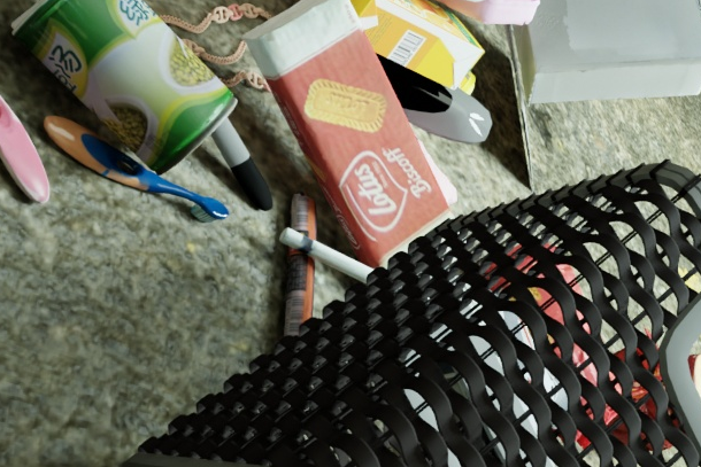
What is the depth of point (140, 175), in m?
0.628
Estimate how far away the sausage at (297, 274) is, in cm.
70.5
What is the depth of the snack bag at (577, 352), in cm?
88.8
